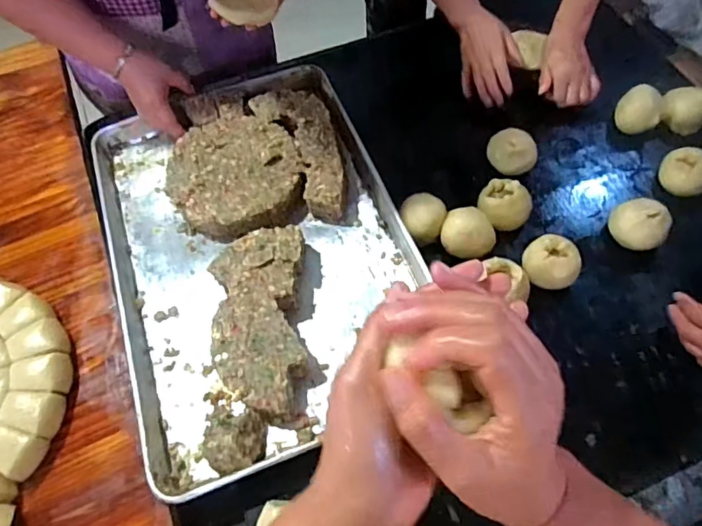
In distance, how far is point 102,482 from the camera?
63.9 cm

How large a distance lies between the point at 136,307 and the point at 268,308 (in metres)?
0.21

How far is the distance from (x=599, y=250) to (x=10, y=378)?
0.81m

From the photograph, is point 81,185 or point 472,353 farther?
point 81,185

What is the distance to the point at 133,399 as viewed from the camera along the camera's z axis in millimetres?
679

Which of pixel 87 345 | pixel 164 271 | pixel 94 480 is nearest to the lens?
pixel 94 480

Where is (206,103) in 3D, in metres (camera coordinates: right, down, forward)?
(-0.238, -0.265, 0.871)

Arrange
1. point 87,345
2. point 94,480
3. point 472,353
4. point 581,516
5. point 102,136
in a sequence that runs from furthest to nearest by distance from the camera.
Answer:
point 102,136 → point 87,345 → point 94,480 → point 581,516 → point 472,353

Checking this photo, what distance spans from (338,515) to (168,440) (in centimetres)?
47.4

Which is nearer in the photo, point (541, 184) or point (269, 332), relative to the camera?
point (269, 332)

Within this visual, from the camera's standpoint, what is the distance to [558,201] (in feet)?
2.68

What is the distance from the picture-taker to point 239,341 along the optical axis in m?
0.68

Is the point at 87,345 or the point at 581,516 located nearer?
the point at 581,516

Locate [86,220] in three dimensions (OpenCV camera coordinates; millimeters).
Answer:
(-402, -65, 816)

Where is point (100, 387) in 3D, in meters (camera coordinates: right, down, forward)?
(-0.319, 0.157, 0.694)

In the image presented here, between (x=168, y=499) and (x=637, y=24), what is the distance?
3.582ft

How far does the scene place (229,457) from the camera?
24.95 inches

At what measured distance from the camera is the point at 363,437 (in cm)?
27.1

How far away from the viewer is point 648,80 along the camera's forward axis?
34.82 inches

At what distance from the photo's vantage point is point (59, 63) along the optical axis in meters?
0.96

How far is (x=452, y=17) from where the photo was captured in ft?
2.91

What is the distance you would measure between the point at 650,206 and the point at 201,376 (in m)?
0.66

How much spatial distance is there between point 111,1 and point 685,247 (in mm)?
934
